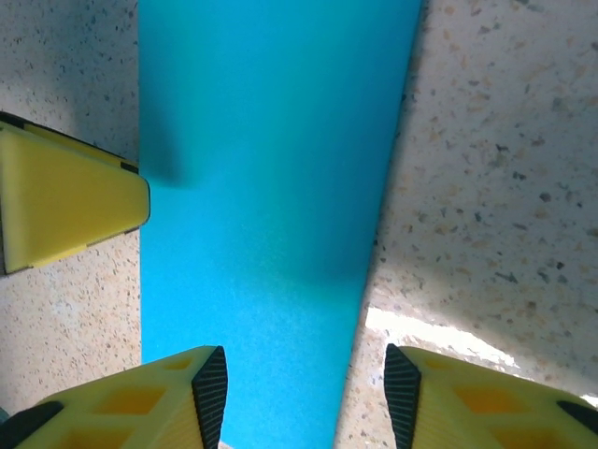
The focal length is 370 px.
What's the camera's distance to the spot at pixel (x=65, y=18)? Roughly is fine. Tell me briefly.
The depth of the spot at pixel (x=65, y=18) is 18 cm.

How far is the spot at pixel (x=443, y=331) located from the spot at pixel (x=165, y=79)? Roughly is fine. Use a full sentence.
The vector from the spot at pixel (x=443, y=331) to the spot at pixel (x=165, y=79) has a length of 14 cm.

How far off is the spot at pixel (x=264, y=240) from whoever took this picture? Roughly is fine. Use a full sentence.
Looking through the camera, the spot at pixel (x=264, y=240) is about 13 cm away.

